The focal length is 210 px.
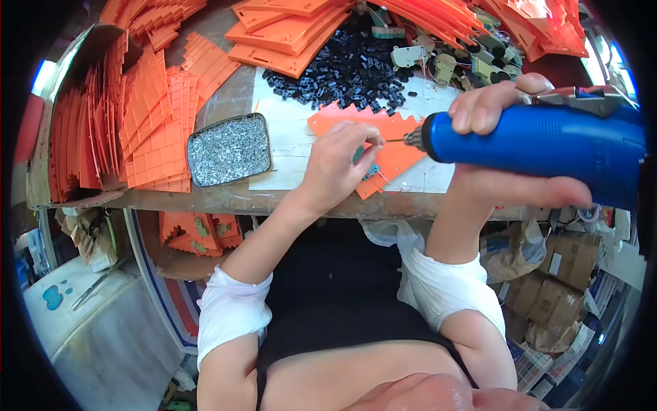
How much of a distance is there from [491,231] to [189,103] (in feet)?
3.937

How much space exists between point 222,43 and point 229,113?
5.91 inches

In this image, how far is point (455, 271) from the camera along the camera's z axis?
0.773 feet

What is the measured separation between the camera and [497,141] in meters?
0.086

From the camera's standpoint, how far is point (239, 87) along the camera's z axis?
10.67 inches

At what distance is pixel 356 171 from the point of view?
233 millimetres

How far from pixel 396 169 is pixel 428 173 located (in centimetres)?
7.0

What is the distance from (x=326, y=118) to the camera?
0.271m

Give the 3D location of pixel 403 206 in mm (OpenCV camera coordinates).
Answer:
(112, -2, 328)

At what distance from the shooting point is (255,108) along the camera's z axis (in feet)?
0.920

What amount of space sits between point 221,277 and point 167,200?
0.176 m

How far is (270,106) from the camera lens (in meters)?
0.282

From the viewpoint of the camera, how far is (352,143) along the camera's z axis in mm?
200

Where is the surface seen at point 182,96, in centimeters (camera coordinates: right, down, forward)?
(-24.1, -17.8, 23.6)

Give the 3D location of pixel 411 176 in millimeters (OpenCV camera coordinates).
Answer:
(126, -51, 320)

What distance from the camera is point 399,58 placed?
0.257 metres
